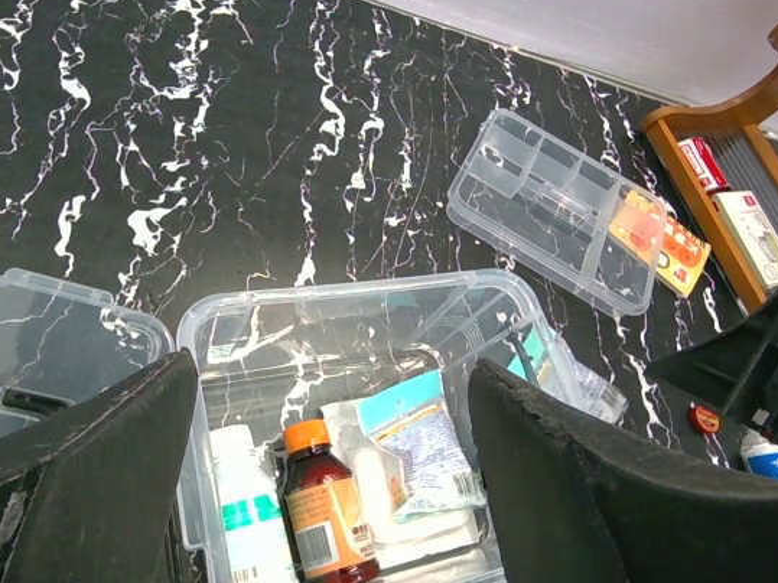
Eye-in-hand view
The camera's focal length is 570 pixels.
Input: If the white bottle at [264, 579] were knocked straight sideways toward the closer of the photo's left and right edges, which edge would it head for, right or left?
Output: Left
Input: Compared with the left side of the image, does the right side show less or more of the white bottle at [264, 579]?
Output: Less
